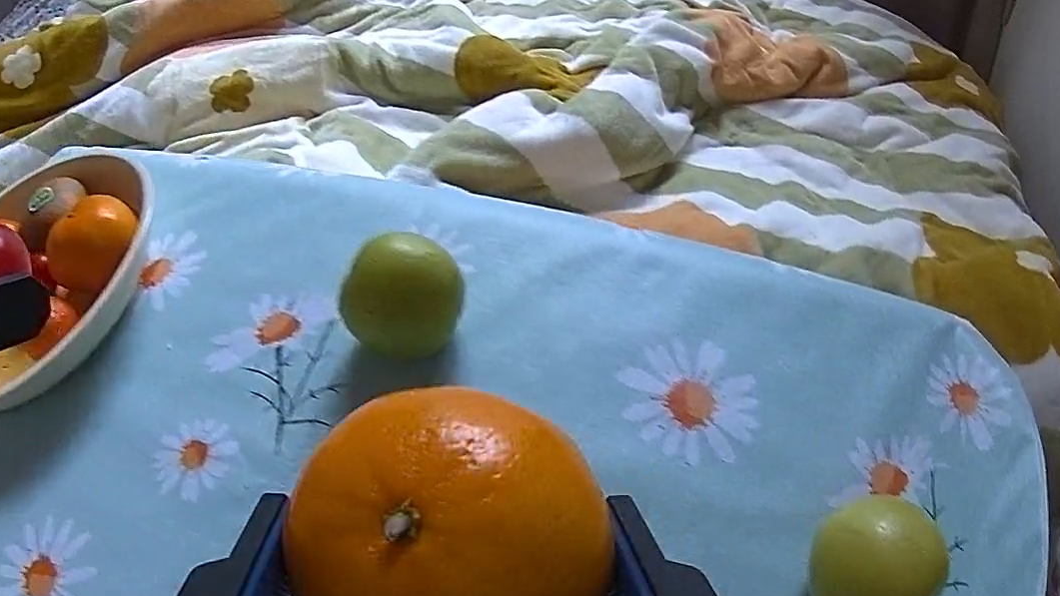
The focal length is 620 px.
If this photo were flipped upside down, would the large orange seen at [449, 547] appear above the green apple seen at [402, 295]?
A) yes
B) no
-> A
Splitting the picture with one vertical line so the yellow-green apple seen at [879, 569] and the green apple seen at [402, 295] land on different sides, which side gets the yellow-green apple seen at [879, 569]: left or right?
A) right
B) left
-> A
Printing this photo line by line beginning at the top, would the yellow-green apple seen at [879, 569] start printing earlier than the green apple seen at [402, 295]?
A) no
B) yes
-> A
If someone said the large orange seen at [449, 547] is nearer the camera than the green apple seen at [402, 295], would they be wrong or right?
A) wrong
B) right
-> B
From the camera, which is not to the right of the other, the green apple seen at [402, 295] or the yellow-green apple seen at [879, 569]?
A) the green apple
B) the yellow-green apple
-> A
